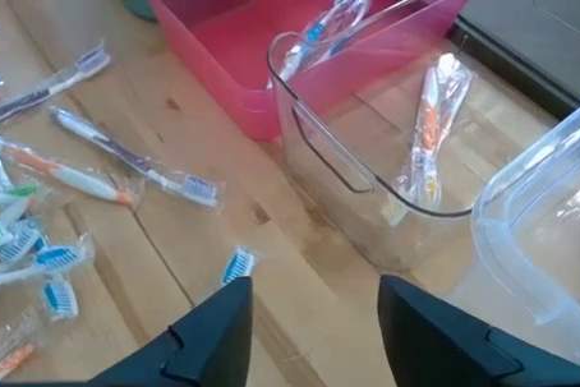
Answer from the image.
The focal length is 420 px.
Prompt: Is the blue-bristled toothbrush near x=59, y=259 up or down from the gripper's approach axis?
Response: Down

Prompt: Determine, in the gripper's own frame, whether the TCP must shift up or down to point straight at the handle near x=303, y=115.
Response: Up

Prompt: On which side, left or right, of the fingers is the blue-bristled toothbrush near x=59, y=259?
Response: Left

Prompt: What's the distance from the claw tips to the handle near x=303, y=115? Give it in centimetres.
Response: 17.2 cm

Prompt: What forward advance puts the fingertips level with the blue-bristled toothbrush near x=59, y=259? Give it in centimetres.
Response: 15.9 cm

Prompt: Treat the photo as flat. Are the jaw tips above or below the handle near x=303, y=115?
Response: Below

